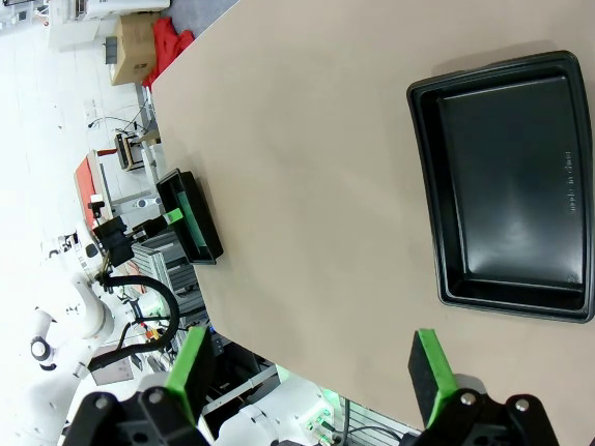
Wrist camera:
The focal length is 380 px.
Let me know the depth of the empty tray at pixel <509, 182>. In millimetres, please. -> Maybe 257 millimetres.
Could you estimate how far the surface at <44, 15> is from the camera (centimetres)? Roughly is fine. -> Depth: 231 centimetres.
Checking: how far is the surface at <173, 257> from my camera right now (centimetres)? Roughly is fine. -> About 176 centimetres.
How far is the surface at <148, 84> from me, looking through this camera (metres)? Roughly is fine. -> Close to 2.86 metres.
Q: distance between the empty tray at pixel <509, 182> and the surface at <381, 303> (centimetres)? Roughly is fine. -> roughly 21 centimetres
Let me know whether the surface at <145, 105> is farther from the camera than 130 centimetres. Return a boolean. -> True
